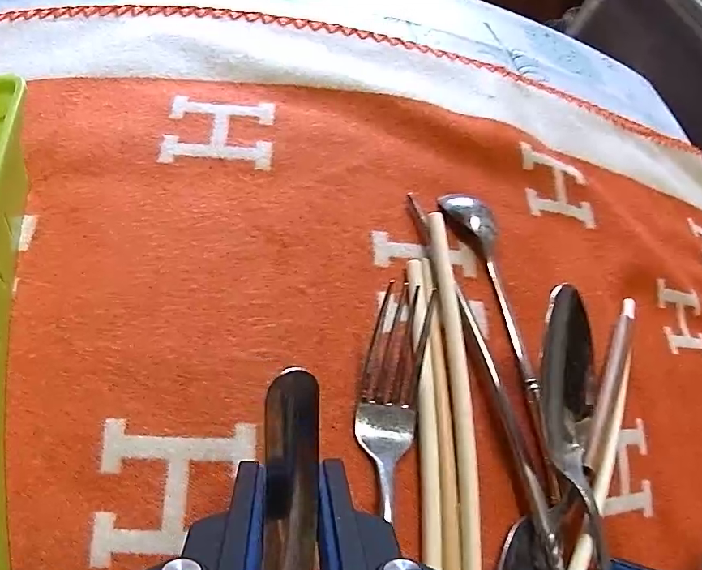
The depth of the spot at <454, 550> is 13.9 centimeters.
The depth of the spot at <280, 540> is 10.0 centimeters.
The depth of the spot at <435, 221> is 20.7 centimeters.
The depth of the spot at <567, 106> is 32.1 centimeters.
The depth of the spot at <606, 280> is 23.3 centimeters.
